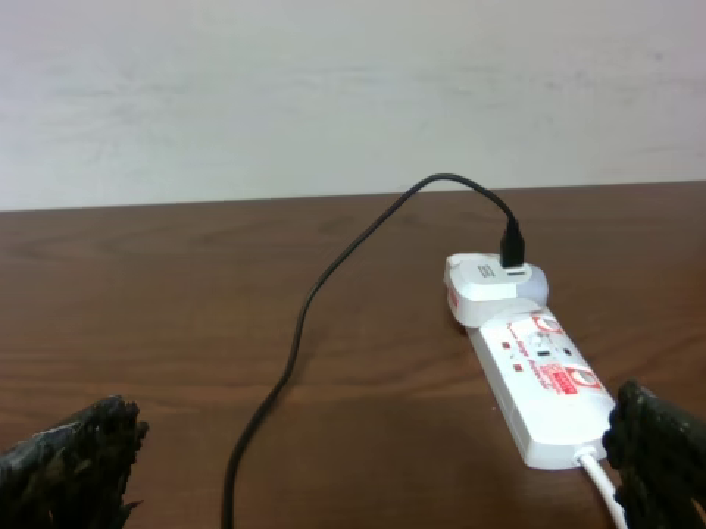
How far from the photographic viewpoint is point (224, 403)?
0.32m

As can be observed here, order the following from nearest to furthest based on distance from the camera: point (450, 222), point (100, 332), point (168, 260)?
point (100, 332) < point (168, 260) < point (450, 222)

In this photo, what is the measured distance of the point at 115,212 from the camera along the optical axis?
590 millimetres

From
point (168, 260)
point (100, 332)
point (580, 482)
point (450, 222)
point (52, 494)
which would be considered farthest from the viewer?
point (450, 222)

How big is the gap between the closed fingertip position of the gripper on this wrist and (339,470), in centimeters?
19.5

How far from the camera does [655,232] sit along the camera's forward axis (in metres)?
0.51

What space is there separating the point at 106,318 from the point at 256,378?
6.29 inches

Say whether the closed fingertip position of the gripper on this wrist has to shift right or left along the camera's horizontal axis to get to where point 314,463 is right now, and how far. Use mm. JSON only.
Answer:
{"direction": "left", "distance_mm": 24}

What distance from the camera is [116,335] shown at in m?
0.38

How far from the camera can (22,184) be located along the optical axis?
1.913 feet

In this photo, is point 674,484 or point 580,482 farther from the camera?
point 580,482

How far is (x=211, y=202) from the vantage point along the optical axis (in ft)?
2.00

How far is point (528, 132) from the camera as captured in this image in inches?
23.43

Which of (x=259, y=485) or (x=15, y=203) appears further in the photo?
(x=15, y=203)

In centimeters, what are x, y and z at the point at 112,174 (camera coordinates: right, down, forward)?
(-29.4, -11.1, 58.5)

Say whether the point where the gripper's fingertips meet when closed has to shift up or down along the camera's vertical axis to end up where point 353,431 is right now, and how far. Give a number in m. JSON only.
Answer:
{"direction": "down", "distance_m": 0.068}

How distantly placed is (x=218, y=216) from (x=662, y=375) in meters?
0.47

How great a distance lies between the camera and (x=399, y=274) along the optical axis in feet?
1.48

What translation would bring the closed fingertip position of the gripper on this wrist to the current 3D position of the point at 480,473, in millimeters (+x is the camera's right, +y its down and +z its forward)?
(70, 83, 171)

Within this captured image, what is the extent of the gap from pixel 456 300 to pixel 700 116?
0.48 meters

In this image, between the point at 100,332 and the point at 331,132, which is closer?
the point at 100,332

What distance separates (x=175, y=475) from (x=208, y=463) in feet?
0.06

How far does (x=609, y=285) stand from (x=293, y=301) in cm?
28.4

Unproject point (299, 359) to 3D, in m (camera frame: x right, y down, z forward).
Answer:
(-0.039, 0.070, 0.354)

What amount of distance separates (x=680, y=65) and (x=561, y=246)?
0.965ft

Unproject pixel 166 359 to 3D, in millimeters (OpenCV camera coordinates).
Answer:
(-139, 71, 359)

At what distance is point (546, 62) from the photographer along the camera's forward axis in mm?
553
